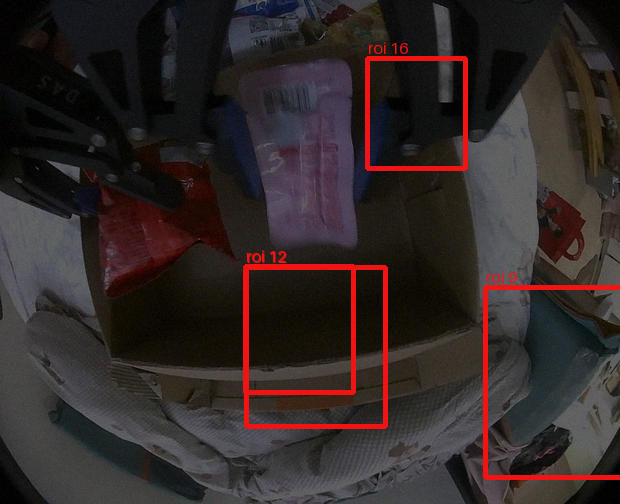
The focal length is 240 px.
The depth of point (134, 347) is 160 mm.
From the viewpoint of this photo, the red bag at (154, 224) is 112 mm away.
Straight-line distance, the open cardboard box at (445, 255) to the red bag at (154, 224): 180 mm.
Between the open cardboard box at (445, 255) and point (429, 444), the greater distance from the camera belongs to point (429, 444).
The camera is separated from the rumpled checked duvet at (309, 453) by 288 mm.
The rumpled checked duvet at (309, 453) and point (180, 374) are 284 mm apart.
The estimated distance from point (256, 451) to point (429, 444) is 343 mm.
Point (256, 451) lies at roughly 355 mm from the camera.
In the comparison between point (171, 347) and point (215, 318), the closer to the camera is point (171, 347).
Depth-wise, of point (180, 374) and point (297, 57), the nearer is point (297, 57).
